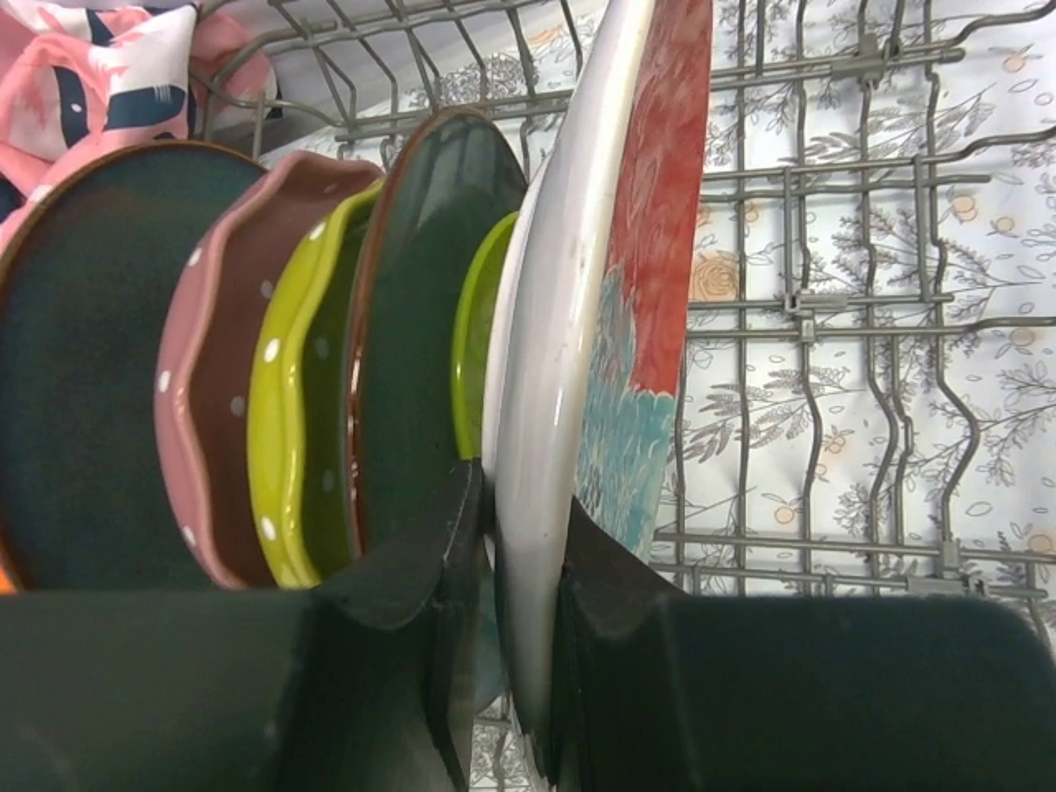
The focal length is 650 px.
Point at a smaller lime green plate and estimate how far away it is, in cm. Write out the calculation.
Location: (474, 314)
Endpoints: (458, 448), (491, 231)
Size in the image = sqrt((491 - 458)^2 + (448 - 231)^2) = 219 px
True size: about 7.8 cm
Distance from the camera = focal length * true size / size in the image = 650 * 7.8 / 219 = 23.2 cm
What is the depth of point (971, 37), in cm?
31.5
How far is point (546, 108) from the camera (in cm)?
36.5
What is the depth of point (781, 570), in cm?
30.5
